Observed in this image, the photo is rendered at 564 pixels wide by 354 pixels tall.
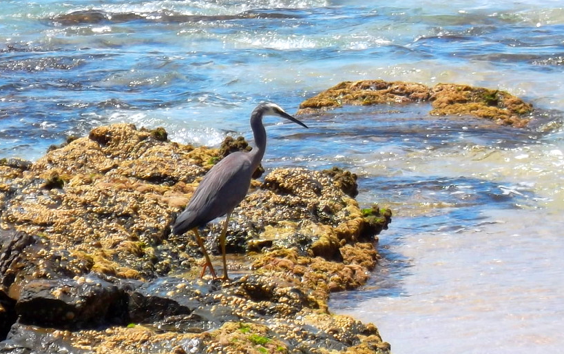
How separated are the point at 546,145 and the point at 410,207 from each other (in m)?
3.96

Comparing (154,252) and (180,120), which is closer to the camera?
(154,252)

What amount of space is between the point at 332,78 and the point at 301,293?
55.9 ft

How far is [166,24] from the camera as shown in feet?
116

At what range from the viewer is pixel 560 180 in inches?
577

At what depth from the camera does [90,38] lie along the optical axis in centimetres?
3238

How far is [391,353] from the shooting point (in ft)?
24.4

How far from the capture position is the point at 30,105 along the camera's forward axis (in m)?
21.1

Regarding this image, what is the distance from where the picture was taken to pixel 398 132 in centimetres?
1800

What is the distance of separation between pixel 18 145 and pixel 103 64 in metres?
9.77

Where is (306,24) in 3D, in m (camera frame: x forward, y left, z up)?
(34.02, -0.48, 3.03)

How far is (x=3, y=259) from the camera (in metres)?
7.22

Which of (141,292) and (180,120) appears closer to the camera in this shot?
(141,292)

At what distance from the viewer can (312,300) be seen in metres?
7.87

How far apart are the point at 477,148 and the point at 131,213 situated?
23.2 feet

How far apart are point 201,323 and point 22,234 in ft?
3.63

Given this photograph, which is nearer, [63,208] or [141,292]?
[141,292]

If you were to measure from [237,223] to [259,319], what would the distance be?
372 cm

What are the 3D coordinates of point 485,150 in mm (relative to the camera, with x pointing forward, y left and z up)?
(16569, -1968, 260)

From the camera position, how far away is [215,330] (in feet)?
21.4

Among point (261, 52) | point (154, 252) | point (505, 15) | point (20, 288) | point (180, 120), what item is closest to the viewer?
point (20, 288)

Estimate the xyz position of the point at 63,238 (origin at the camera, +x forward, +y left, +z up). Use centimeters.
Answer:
(968, 124, -35)

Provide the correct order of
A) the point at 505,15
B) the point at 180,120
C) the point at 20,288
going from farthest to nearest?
the point at 505,15 → the point at 180,120 → the point at 20,288
